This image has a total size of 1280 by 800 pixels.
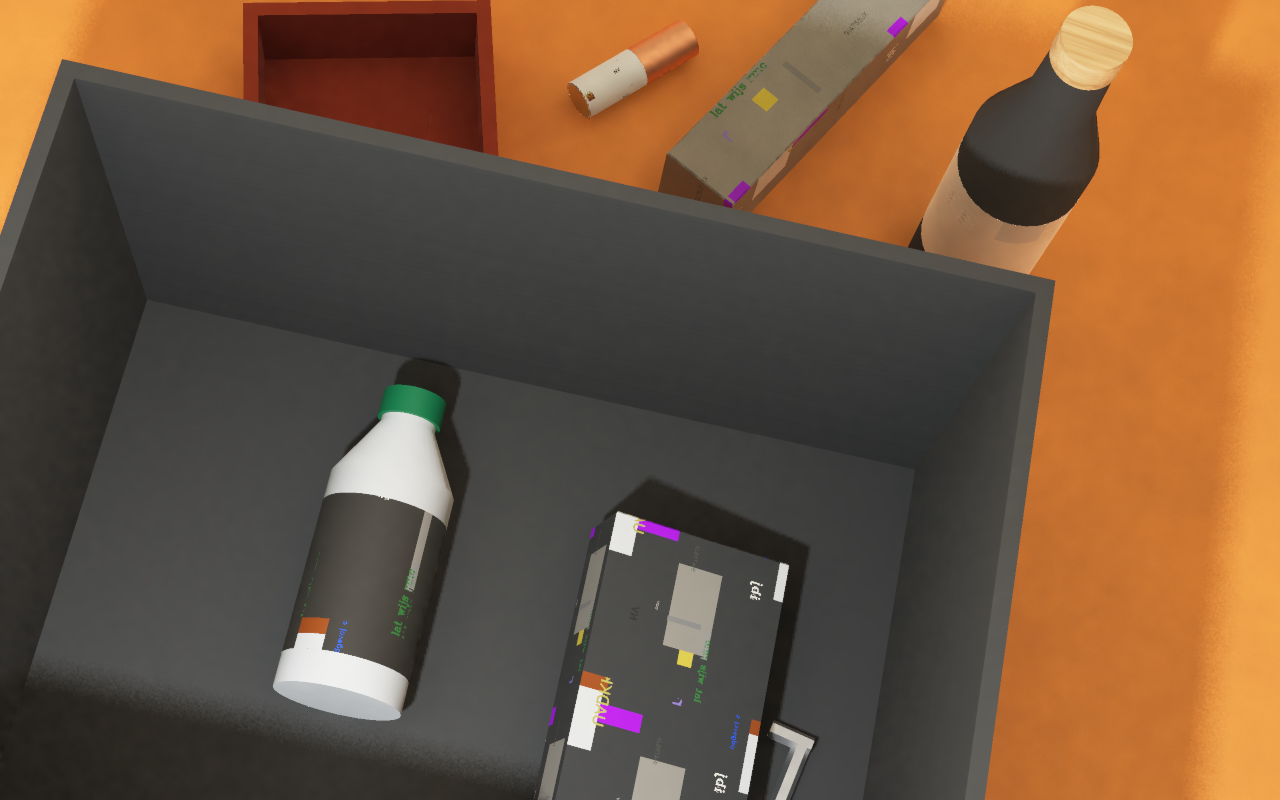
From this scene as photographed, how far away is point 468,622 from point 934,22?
16.37 inches

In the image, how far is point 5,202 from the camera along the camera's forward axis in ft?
3.326

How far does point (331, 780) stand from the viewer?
0.926 m

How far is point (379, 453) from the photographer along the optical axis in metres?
0.926

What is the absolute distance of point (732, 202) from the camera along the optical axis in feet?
3.287

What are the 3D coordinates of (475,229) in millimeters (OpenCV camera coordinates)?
(-69, -71, 852)

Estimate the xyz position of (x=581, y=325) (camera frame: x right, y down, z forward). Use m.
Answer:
(-0.026, -0.034, 0.923)

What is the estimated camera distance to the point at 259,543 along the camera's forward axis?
3.154ft

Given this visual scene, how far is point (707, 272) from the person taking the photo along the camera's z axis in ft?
2.775

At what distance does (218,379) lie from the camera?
988 mm

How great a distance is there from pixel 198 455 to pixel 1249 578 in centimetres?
51.5

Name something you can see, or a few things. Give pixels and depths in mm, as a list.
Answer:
- bottle (371, 566): 903 mm

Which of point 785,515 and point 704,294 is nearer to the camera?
point 704,294

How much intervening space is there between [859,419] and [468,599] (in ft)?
0.665

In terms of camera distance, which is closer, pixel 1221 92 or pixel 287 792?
pixel 287 792

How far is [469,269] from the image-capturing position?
890mm

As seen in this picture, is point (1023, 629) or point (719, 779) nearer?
point (719, 779)

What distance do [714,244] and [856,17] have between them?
274 mm
